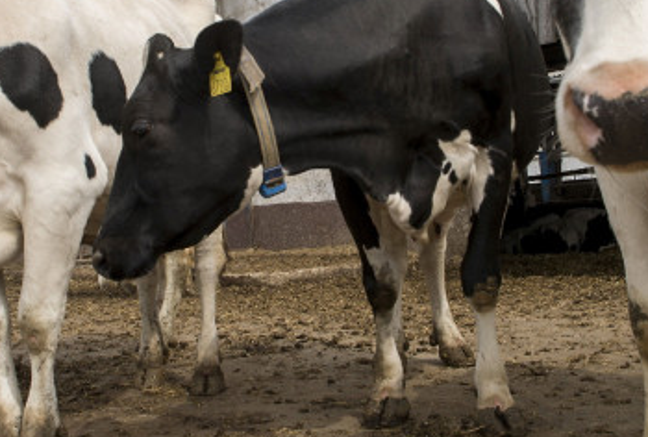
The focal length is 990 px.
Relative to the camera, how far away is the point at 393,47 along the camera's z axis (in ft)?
14.6

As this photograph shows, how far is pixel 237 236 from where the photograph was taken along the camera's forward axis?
15.5 metres

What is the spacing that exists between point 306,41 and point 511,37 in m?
1.10

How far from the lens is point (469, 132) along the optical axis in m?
4.53

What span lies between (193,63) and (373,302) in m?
1.42

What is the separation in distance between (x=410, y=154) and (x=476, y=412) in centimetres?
117

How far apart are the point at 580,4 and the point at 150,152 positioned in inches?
92.5

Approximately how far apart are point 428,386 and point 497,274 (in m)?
1.00

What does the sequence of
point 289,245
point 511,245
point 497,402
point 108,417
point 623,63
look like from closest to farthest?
point 623,63 < point 497,402 < point 108,417 < point 511,245 < point 289,245

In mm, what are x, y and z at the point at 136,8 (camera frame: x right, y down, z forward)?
(-1116, -1246, 5752)

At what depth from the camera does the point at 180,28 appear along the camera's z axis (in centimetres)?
628

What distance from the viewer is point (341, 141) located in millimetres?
4392

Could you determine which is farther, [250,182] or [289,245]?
[289,245]

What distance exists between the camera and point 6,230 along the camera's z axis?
14.9 feet

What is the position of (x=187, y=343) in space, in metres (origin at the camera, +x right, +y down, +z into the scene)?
(-1.05, 0.95, 7.68)

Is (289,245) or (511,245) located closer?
(511,245)

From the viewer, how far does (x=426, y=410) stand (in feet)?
15.1

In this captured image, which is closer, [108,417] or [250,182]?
[250,182]

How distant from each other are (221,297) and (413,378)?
16.7ft

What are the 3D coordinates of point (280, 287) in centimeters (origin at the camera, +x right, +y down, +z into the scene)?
(-46, 72, 1044)

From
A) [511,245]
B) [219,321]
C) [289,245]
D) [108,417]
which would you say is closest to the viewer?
[108,417]

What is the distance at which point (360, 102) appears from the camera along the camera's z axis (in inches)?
173

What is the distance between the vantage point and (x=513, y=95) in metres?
4.76
